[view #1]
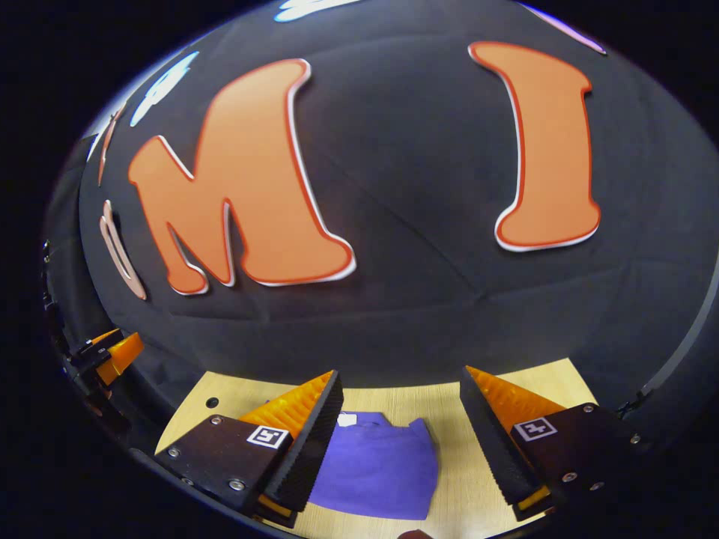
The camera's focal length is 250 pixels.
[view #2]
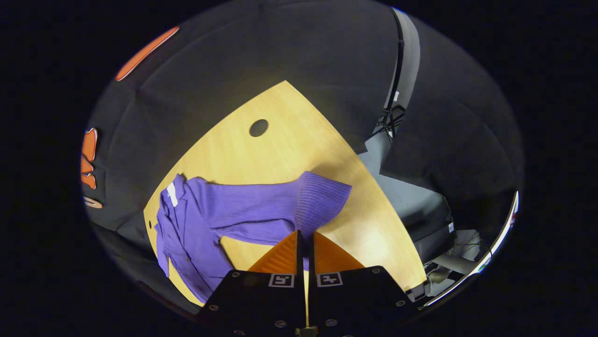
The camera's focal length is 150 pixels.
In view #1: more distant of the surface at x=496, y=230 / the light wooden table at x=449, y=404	The light wooden table at x=449, y=404.
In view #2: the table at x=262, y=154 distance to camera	32.3 centimeters.
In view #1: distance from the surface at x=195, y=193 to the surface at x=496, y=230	34.7 centimeters.
